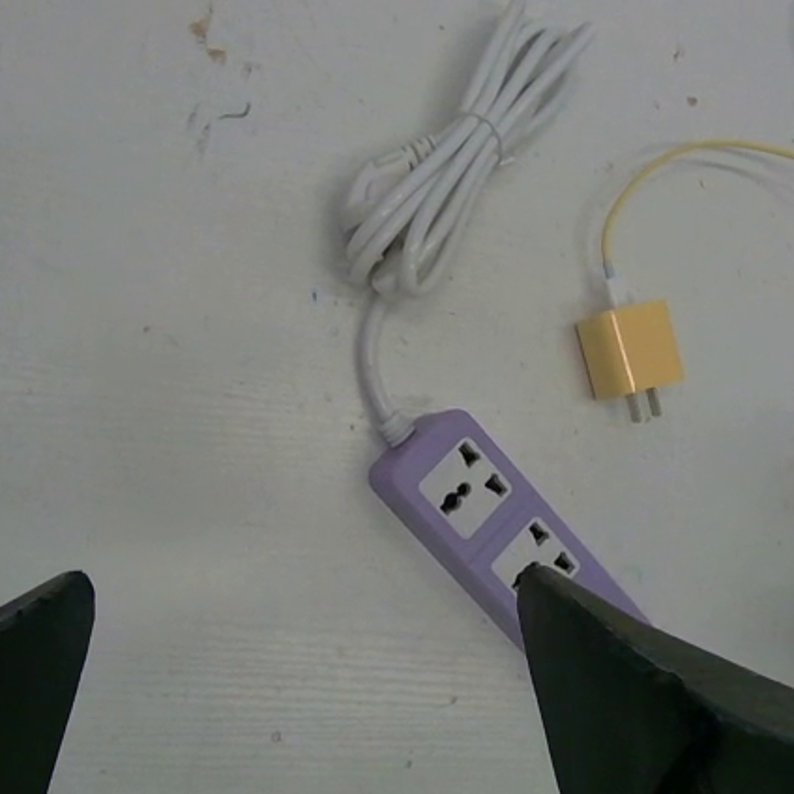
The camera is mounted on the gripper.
After swapping the yellow plug with the purple power strip, is the yellow plug on the left or right side of the purple power strip, as seen by the camera?
A) right
B) left

B

Does the yellow plug lie within pixel columns width / 2 to width?
A) no
B) yes

B

If someone viewed this photo upside down, would the yellow plug look higher than the purple power strip to them?
A) yes
B) no

B

